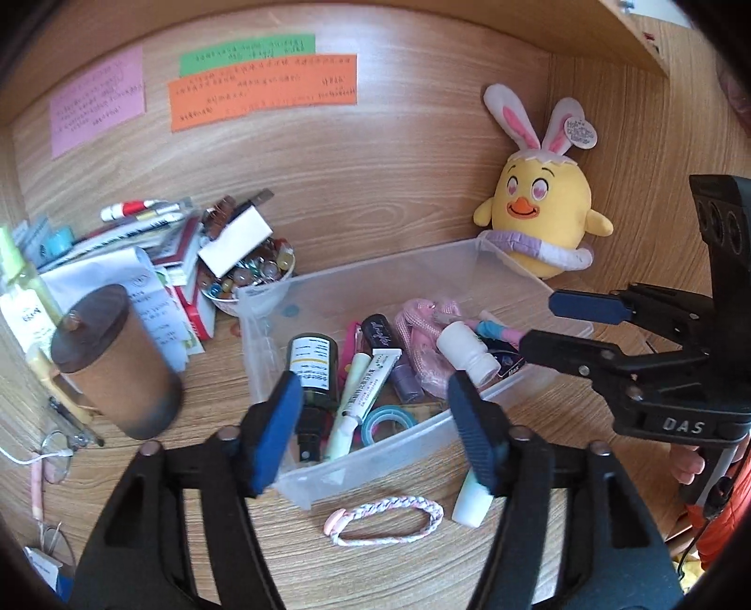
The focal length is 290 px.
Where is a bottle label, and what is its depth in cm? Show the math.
Pixel: (309, 359)
Endpoints: (289, 362), (329, 363)
Span in the image = sqrt((329 - 289)**2 + (363 - 362)**2) = 40 px
True span ~ 2.9 cm
Depth = focal length * true span / span in the image = 290 * 2.9 / 40 = 21.0 cm
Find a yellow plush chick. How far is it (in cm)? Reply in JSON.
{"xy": [540, 212], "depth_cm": 30.1}
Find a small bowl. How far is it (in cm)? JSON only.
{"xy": [275, 291], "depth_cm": 23.0}
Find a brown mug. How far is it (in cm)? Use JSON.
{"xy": [134, 367], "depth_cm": 15.3}
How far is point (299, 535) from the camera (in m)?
0.14
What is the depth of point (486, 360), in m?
0.20
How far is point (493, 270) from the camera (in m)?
0.30
